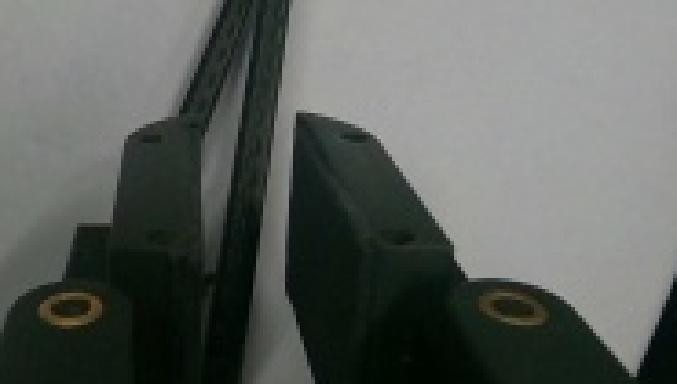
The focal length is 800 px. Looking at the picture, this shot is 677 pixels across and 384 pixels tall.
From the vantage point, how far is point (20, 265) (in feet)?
0.360

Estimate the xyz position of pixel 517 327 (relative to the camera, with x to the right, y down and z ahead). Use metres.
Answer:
(0.014, 0.011, 0.072)

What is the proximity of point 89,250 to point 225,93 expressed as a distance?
0.052 metres

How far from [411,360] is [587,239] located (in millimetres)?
66

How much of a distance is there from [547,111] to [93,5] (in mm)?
78

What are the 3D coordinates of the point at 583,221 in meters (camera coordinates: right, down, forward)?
(0.038, 0.004, 0.138)

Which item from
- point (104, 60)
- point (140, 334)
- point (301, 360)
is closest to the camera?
point (140, 334)

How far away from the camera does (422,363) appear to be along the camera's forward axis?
0.077 meters

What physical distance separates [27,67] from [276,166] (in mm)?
44

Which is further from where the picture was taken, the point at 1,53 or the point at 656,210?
the point at 656,210

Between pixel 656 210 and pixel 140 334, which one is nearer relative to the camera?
pixel 140 334

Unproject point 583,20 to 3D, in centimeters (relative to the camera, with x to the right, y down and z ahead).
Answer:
(4.2, -3.1, 15.1)

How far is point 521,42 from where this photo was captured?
146 mm

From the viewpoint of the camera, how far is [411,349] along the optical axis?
7.9cm

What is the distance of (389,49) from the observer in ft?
0.453

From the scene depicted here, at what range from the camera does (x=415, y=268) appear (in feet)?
0.254

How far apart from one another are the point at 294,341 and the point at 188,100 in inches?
1.76

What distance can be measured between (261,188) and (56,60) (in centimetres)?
4.3

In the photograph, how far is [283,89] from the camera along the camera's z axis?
13.1cm

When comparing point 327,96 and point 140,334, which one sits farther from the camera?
point 327,96

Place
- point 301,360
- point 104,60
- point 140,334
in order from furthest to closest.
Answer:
point 104,60
point 301,360
point 140,334

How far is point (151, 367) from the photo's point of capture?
0.076 m

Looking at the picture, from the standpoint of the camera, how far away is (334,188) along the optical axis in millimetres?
86
